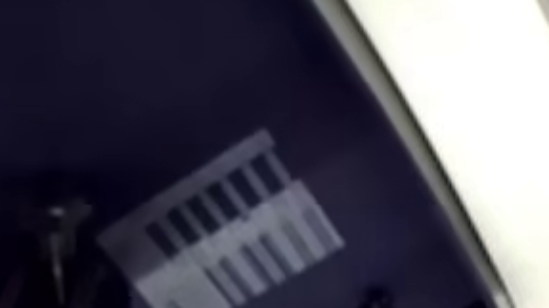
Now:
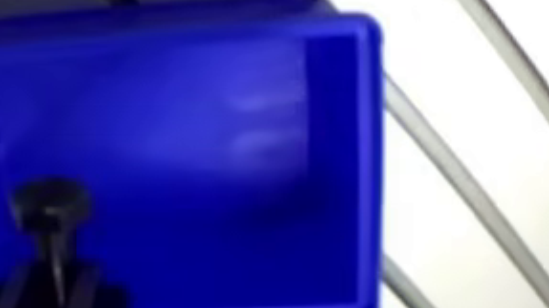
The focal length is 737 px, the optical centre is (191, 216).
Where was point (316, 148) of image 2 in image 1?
out of view
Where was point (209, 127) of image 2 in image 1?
out of view
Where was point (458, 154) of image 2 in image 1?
out of view
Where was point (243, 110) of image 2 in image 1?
out of view
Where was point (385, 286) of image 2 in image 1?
out of view
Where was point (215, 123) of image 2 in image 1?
out of view
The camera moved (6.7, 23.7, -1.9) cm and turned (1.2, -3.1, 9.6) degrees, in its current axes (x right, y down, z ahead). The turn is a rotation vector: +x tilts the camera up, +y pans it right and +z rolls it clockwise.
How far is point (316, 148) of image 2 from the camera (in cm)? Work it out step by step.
Match in image 1: out of view, so can't triangulate
Depth ≈ 27.9 cm
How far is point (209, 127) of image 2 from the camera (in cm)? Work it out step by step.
Match in image 1: out of view, so can't triangulate
Depth ≈ 28.6 cm
